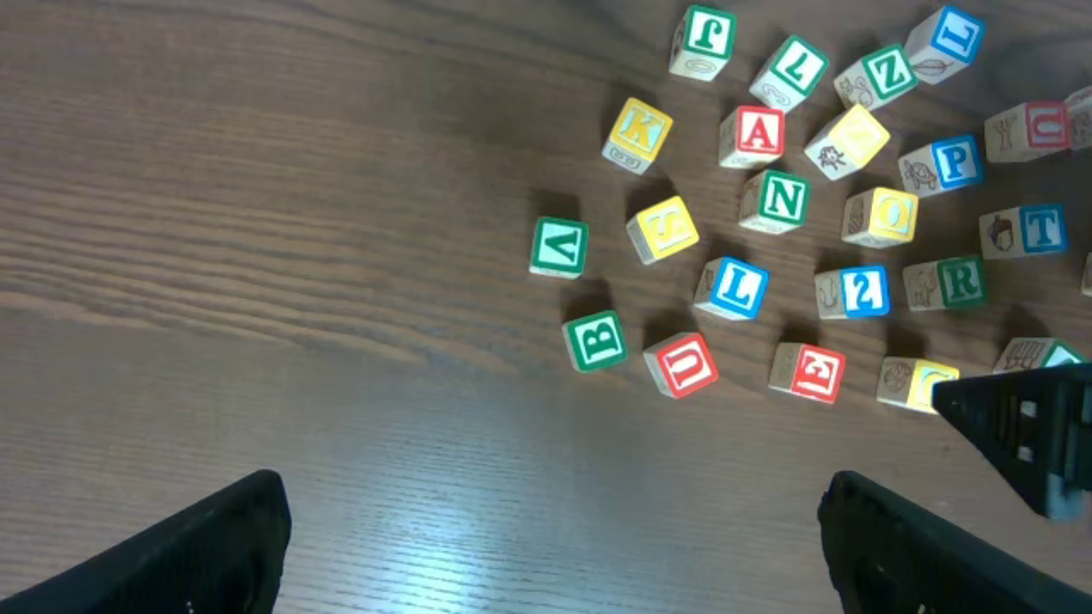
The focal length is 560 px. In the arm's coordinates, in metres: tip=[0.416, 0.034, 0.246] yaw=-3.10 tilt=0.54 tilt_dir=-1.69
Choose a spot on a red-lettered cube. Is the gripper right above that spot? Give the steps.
Red-lettered cube: pixel (679, 359)
Going straight down, the gripper lands at: (509, 392)
Error right in the picture ≈ 0.099 m
Error up in the picture ≈ 0.022 m
Picture right, in the arm's axes = (cos(yaw), sin(yaw)) = (cos(-3.10), sin(-3.10)) = (-0.999, -0.042)
Picture up, in the arm's axes = (-sin(yaw), cos(yaw)) = (0.042, -0.999)
Move = error right × picture right + error up × picture up = 0.099 × (-0.999, -0.042) + 0.022 × (0.042, -0.999) = (-0.098, -0.026) m
Target = tip + move = (0.416, 0.034) + (-0.098, -0.026) = (0.318, 0.008) m
Distance to move = √((-0.098)² + (-0.026)²) = 0.101 m
Lined up (within 0.02 m)? 0.101 ≥ 0.02, so no
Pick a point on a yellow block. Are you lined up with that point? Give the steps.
Yellow block: pixel (642, 127)
Going straight down, the gripper lands at: (509, 392)
Error right in the picture ≈ 0.077 m
Error up in the picture ≈ 0.159 m
Picture right, in the arm's axes = (cos(yaw), sin(yaw)) = (cos(-3.10), sin(-3.10)) = (-0.999, -0.042)
Picture up, in the arm's axes = (-sin(yaw), cos(yaw)) = (0.042, -0.999)
Move = error right × picture right + error up × picture up = 0.077 × (-0.999, -0.042) + 0.159 × (0.042, -0.999) = (-0.070, -0.162) m
Target = tip + move = (0.416, 0.034) + (-0.070, -0.162) = (0.346, -0.128) m
Distance to move = √((-0.070)² + (-0.162)²) = 0.176 m
Lined up (within 0.02 m)? 0.176 ≥ 0.02, so no
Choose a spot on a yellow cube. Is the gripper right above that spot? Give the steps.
Yellow cube: pixel (661, 229)
Going straight down, the gripper lands at: (509, 392)
Error right in the picture ≈ 0.087 m
Error up in the picture ≈ 0.097 m
Picture right, in the arm's axes = (cos(yaw), sin(yaw)) = (cos(-3.10), sin(-3.10)) = (-0.999, -0.042)
Picture up, in the arm's axes = (-sin(yaw), cos(yaw)) = (0.042, -0.999)
Move = error right × picture right + error up × picture up = 0.087 × (-0.999, -0.042) + 0.097 × (0.042, -0.999) = (-0.083, -0.101) m
Target = tip + move = (0.416, 0.034) + (-0.083, -0.101) = (0.333, -0.067) m
Distance to move = √((-0.083)² + (-0.101)²) = 0.131 m
Lined up (within 0.02 m)? 0.131 ≥ 0.02, so no
